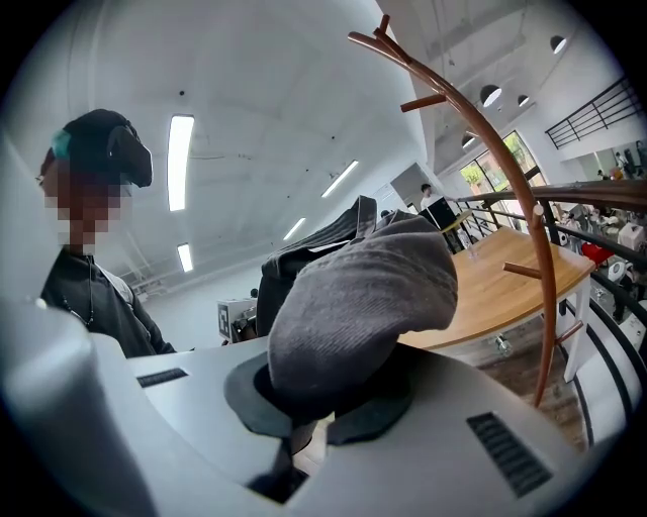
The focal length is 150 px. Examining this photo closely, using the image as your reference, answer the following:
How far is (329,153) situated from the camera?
2689 mm

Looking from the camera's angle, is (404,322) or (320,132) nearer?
(404,322)

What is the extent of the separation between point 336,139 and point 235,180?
1.950 meters

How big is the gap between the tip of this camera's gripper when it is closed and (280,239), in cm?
459.3

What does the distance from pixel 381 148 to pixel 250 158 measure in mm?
2628

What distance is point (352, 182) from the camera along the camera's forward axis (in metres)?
3.330

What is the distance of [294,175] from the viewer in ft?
9.255

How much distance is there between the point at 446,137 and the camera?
2811mm

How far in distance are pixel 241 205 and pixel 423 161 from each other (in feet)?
12.443

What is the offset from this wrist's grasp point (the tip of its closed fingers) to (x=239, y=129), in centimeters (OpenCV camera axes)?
(-111.7, -172.0, 139.6)

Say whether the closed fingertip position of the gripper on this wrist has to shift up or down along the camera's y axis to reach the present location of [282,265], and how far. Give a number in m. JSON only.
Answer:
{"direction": "up", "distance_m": 0.045}

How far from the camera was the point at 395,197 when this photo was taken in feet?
9.898

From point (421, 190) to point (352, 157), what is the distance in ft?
5.364

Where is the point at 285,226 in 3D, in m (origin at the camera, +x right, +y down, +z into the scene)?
(-1.119, -0.850, 4.251)

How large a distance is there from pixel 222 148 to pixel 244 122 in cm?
46.8

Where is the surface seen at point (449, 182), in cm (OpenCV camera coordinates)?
(347.6, -206.9, 330.2)

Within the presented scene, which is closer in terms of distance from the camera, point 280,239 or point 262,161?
point 262,161

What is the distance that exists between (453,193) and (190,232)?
21.258ft

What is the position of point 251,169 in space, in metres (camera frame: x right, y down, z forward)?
(-1.220, -1.453, 2.193)

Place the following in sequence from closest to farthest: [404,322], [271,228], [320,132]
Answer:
1. [404,322]
2. [320,132]
3. [271,228]

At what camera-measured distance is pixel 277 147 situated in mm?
2084

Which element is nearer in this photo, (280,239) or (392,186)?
(392,186)

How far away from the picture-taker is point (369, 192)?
3243mm

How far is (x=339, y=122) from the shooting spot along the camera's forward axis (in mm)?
2091

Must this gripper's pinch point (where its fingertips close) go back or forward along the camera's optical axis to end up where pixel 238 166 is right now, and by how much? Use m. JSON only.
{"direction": "forward", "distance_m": 1.897}

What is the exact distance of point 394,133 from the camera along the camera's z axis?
8.122 ft

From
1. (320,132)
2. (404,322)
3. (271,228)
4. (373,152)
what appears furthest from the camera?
(271,228)
